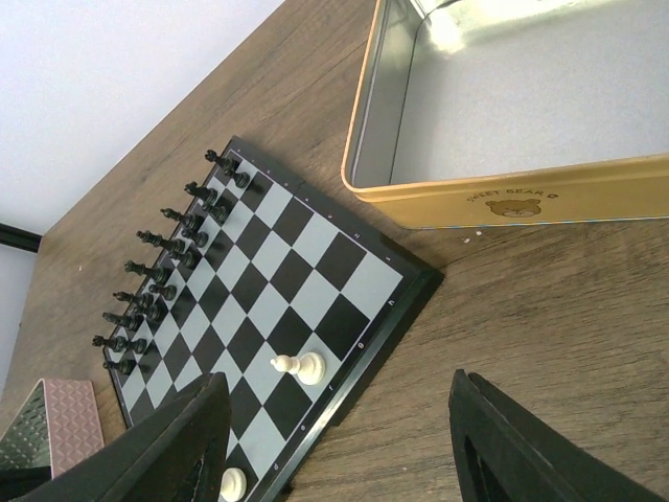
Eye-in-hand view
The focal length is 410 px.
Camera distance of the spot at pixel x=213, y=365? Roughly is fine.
32 centimeters.
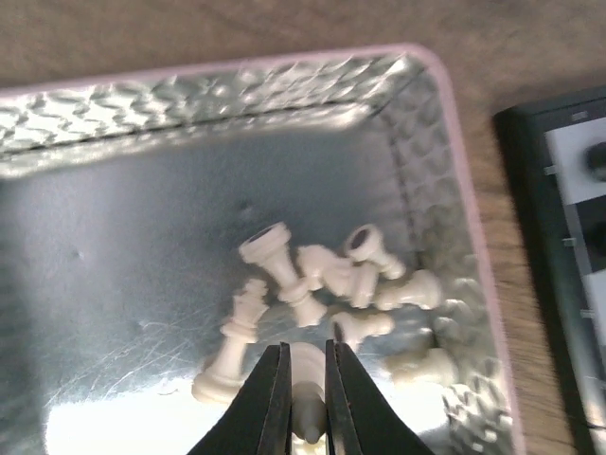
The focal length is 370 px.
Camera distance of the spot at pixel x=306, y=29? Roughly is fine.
16 centimeters.
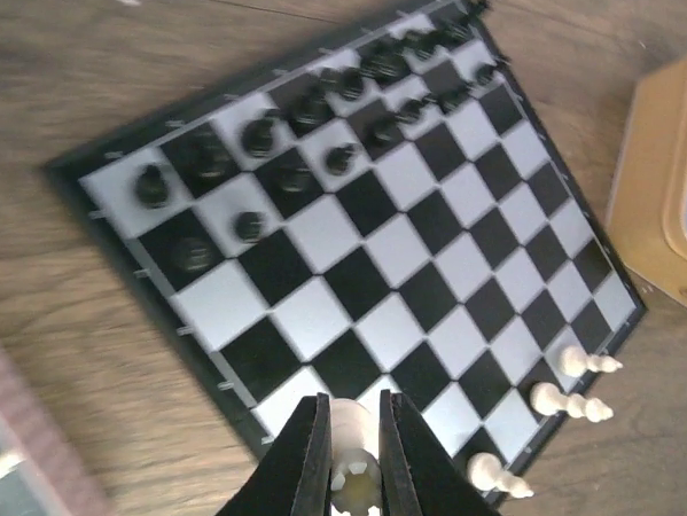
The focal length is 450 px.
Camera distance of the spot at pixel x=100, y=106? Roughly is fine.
22 centimeters.
